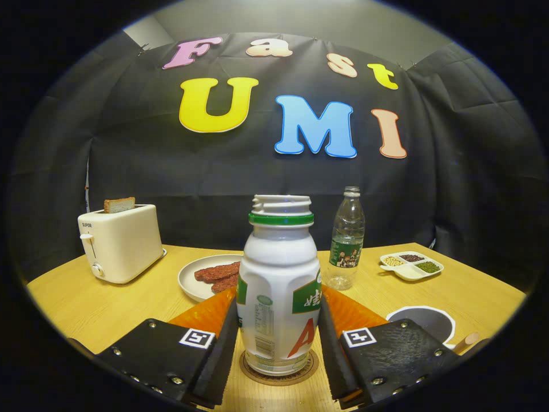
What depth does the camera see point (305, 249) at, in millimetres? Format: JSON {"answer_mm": 99}
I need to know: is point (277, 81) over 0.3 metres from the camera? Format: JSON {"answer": true}
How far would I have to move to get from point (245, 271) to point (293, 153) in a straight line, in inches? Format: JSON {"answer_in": 24.8}
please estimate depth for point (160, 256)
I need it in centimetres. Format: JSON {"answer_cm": 40.5}
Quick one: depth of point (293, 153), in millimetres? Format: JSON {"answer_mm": 666}
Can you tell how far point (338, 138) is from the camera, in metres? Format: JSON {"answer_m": 0.686}
